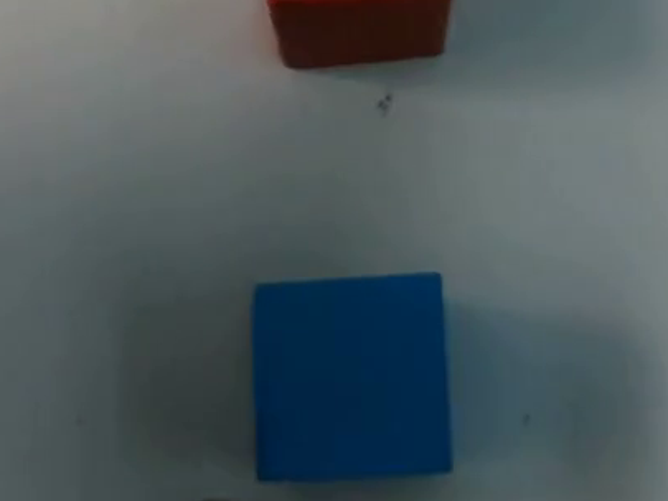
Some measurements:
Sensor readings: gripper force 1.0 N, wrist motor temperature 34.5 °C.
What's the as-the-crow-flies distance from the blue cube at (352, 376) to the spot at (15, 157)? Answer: 14.1 centimeters
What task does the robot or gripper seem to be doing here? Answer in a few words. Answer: Picking up or arranging blocks
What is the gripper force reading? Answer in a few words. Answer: 1.0 N
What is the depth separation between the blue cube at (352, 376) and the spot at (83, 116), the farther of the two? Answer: 7.2 centimeters
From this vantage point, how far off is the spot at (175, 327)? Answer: 30.4 centimeters
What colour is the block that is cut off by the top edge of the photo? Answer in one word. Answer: Red
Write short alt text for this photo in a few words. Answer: Two coloured blocks on a pale surface
